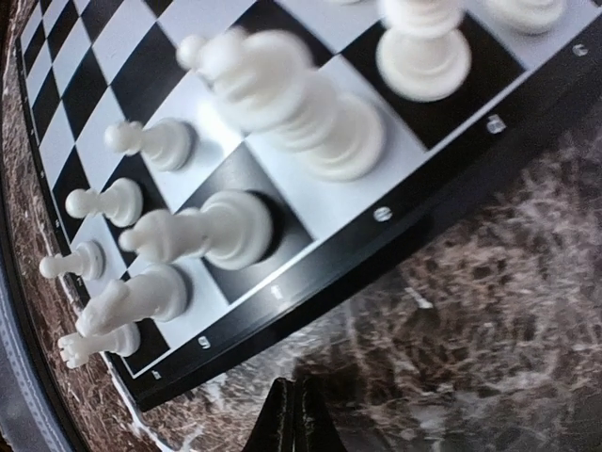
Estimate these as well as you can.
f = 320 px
How far back from the lens is the point at (343,292)?

The distance between the lens and the point at (343,292) is 75 millimeters.

Report the depth value at the point at (278,266).

The camera sees the point at (278,266) at a depth of 78 millimeters.

Depth estimate for the point at (277,154), please.

The point at (277,154) has a depth from the camera of 76 millimeters.

How far apart are the point at (54,109) and the point at (277,154) in real space, point to point?

The vector from the point at (54,109) to the point at (277,154) has a length of 130 millimeters.

How far is the point at (54,109) from where the picture was taken?

In this image, the depth of the point at (54,109) is roughly 122 millimeters.

Guess how far the point at (111,329) is from the lens.

Along the camera's viewing axis, the point at (111,329) is 72 millimeters out.

Distance from the point at (278,266) to the point at (534,358)?

The segment joining the point at (534,358) and the point at (278,266) has a length of 78 millimeters.

the depth at the point at (534,358)?

Measured from the camera, the point at (534,358) is 68 millimeters away.

